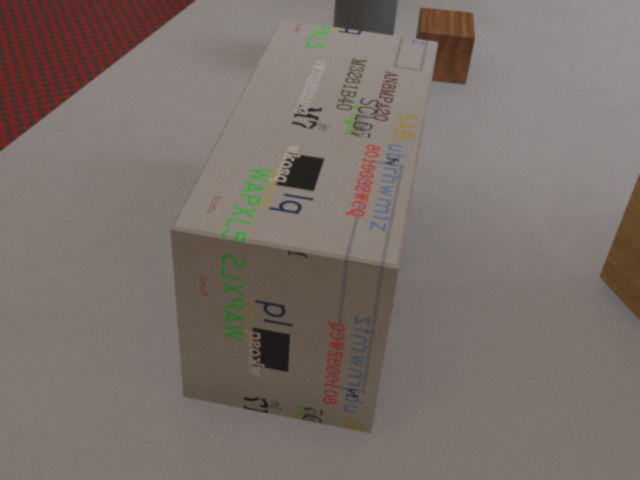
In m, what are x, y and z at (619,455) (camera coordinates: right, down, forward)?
(0.094, 0.068, 0.255)

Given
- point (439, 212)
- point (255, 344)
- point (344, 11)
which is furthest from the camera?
point (344, 11)

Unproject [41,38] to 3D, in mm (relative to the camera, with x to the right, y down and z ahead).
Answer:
(-811, -587, 2363)

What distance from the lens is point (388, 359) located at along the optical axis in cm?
27.9

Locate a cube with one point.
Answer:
(450, 41)

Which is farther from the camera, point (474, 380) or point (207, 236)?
point (474, 380)

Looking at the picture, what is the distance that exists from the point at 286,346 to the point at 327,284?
2.9 cm

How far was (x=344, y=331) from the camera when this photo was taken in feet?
0.746

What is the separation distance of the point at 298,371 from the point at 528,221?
14.5 cm

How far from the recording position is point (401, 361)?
279 millimetres

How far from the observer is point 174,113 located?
38.9 cm

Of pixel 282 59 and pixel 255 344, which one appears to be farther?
pixel 282 59

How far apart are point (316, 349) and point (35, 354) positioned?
0.332 feet

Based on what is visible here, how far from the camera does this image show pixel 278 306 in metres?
0.226

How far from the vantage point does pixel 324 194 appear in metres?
0.229

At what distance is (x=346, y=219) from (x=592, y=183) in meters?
0.186

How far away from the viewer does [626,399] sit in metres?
0.272

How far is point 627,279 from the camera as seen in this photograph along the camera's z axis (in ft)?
0.979
